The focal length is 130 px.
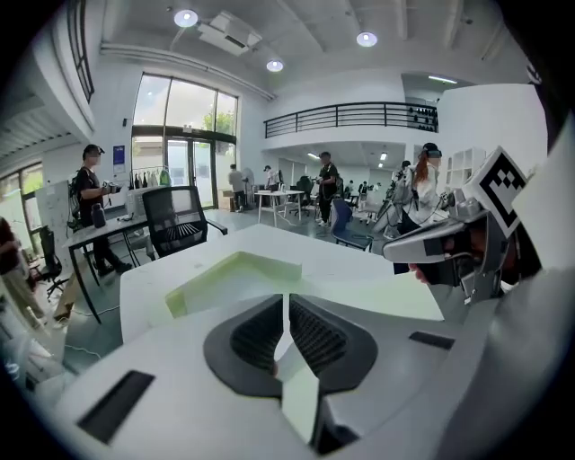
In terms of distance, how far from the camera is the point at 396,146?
11.329 feet

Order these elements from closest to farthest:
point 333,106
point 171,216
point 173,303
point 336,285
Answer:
point 173,303 < point 336,285 < point 171,216 < point 333,106

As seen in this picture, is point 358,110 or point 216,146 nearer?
point 358,110

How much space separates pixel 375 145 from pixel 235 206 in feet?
17.64

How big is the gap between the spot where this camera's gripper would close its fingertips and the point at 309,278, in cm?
29.6

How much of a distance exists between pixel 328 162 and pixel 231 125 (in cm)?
448.3

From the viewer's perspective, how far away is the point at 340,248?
1.842ft

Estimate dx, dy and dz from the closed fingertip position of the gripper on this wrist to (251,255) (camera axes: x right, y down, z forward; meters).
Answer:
(-0.110, 0.030, 0.279)

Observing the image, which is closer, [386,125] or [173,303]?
[173,303]

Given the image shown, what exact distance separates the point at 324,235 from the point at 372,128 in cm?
383.5

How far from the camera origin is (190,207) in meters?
1.12

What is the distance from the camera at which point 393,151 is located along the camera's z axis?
3818 mm

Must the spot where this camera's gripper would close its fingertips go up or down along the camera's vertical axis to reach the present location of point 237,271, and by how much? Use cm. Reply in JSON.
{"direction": "down", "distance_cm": 8.0}

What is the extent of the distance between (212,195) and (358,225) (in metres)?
5.09

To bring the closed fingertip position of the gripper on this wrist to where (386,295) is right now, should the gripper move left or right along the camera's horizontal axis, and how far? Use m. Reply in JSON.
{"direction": "right", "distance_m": 0.258}

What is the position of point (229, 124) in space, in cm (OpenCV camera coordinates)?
(-228.3, -415.8, 454.7)

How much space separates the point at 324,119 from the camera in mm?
4123

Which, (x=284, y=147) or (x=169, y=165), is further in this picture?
(x=284, y=147)

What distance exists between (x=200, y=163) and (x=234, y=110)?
280.2cm

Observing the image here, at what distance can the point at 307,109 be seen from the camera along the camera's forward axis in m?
4.32

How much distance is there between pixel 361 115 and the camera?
11.259 ft

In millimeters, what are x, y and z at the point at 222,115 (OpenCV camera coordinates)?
(-2477, -4351, 4168)

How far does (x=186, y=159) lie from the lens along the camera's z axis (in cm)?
368.3

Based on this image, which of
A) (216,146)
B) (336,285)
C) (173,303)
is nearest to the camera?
(173,303)

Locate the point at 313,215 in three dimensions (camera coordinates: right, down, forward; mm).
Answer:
(893, -393, 4460)

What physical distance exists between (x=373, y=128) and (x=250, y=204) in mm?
5151

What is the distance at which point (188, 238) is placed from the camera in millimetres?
1084
